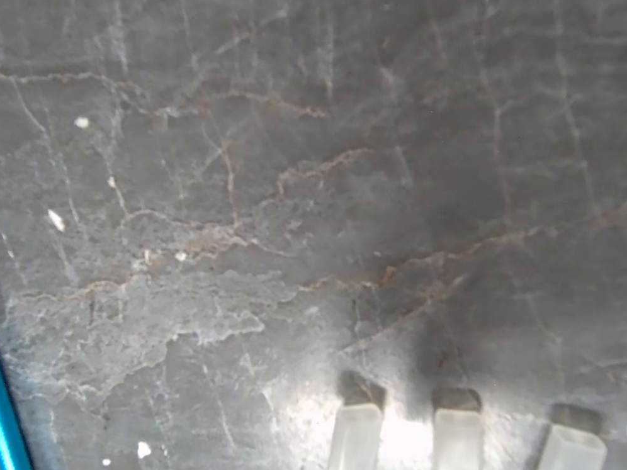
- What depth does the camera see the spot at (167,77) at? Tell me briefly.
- About 9.8 centimeters from the camera.
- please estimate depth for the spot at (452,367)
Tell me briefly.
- 9.6 centimeters.
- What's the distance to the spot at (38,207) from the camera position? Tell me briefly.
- The depth is 11.7 centimeters.
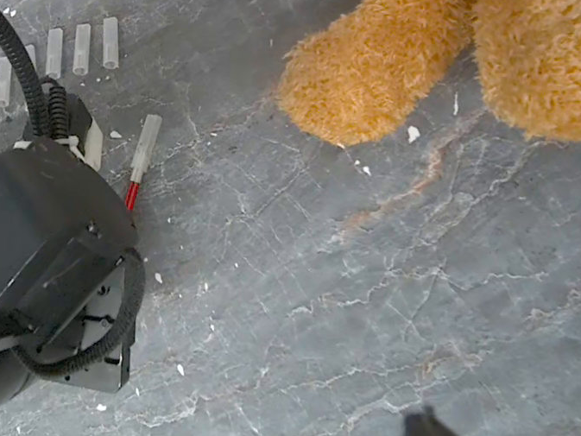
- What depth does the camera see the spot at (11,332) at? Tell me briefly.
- About 17.6 centimeters from the camera.
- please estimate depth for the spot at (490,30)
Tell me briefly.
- 32.1 centimeters.
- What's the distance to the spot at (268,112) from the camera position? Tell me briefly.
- The depth is 42.8 centimeters.
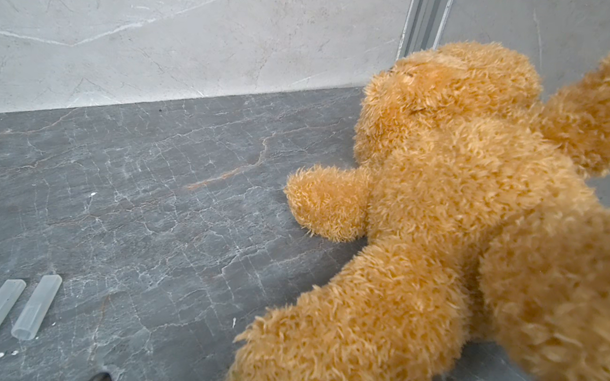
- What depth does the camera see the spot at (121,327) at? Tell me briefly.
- About 18.1 centimeters from the camera.
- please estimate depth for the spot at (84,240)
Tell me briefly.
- 22.6 centimeters.
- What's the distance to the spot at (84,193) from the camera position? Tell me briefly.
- The depth is 26.1 centimeters.
